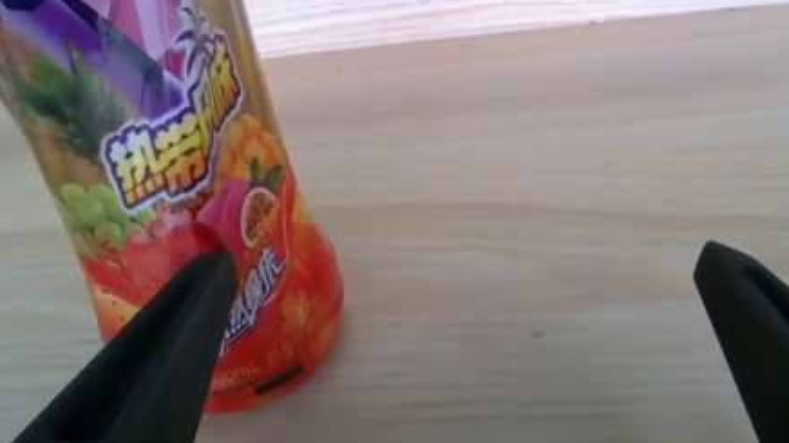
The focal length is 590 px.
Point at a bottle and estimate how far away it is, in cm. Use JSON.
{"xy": [107, 42], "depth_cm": 9.7}
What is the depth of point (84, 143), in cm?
10.6
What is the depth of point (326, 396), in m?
0.151
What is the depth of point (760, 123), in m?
0.231
